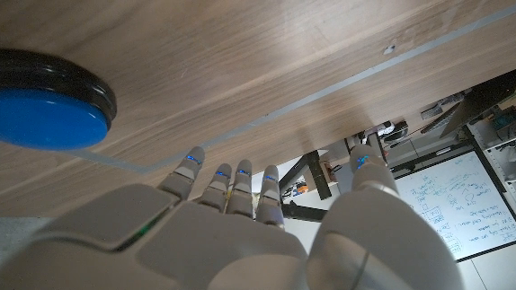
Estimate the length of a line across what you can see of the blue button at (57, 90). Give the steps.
Physical size ≈ 7.4 cm
Opposite edges: (57, 57), (57, 150)
Size in the image = 150 - 57 = 93 px
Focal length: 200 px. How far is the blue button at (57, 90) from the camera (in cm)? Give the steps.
Distance from the camera = focal length · physical size / size in the image = 200 · 7.4 / 93 = 15.9 cm
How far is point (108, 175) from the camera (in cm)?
31.6
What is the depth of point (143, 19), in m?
0.145
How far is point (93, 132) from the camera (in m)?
0.176
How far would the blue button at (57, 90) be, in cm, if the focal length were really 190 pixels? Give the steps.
Distance from the camera = focal length · physical size / size in the image = 190 · 7.4 / 93 = 15.1 cm
